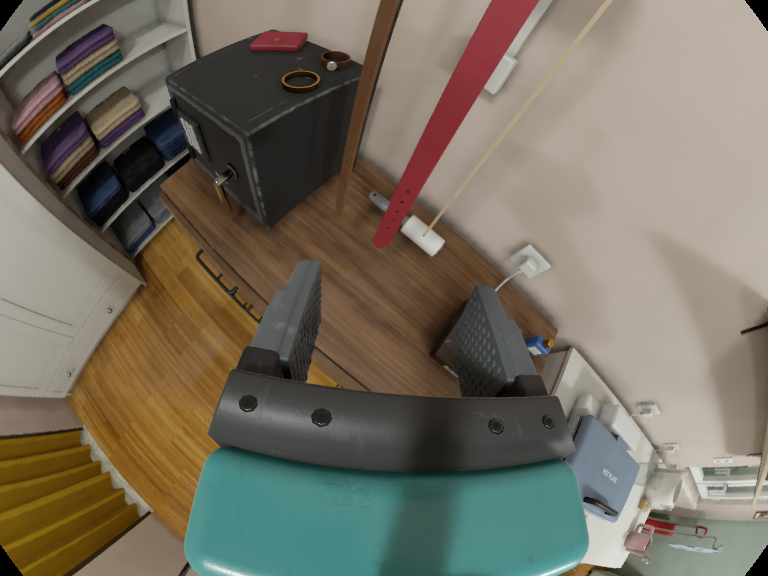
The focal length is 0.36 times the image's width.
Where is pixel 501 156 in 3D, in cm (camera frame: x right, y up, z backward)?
(24.2, 27.1, -49.4)

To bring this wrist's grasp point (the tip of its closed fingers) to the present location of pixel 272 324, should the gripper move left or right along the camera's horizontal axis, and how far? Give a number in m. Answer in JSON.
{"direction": "left", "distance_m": 0.040}

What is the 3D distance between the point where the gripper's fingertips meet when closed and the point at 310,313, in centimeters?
4.3

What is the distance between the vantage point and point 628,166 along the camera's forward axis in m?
0.318

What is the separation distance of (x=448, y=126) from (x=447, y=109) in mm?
22

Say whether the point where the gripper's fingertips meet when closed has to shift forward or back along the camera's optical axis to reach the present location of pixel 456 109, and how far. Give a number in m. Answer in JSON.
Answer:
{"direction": "forward", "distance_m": 0.090}

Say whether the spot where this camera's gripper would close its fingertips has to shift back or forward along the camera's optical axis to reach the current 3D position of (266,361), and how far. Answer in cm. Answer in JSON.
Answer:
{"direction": "back", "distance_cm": 5.9}

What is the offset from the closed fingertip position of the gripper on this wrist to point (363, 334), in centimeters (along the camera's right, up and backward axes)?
(-4.9, -9.2, -45.9)

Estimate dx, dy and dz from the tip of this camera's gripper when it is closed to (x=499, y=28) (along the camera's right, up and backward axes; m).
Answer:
(0.084, 0.206, -0.002)

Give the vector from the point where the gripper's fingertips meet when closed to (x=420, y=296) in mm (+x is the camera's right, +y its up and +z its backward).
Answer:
(81, -12, -518)

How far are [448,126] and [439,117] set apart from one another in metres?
0.014

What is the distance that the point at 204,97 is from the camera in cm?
33.5

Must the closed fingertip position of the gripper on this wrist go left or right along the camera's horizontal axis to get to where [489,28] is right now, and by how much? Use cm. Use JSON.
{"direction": "right", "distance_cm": 7.6}

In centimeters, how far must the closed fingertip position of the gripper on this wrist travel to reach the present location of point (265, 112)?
40.6

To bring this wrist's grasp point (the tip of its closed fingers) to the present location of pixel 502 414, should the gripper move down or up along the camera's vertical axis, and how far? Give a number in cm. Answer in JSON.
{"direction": "down", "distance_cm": 2.6}

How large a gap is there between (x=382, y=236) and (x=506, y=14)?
1.262 ft

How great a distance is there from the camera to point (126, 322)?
3.706 feet

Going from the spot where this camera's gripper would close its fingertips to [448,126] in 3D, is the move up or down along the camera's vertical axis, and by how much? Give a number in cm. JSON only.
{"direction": "up", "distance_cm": 17.0}

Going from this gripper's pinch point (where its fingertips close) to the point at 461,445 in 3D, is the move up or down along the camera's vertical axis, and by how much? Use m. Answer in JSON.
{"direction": "down", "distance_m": 0.029}

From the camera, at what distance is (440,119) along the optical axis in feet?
0.775
